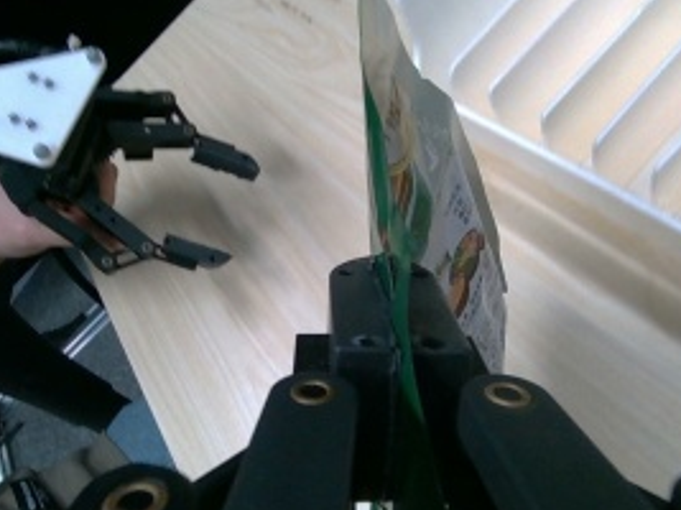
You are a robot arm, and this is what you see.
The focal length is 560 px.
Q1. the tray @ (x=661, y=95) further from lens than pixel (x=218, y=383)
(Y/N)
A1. N

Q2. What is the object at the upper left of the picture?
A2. It is a black mechanical gripper with two open fingers and a pale plate attached.

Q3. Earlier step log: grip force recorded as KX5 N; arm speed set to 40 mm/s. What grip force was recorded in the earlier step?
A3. The recorded grip force was KX5 N.

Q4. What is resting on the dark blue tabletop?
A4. The tabletop is light wood, not dark blue.

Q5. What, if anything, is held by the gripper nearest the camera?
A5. The gripper is holding a thin printed packet with a green edge.

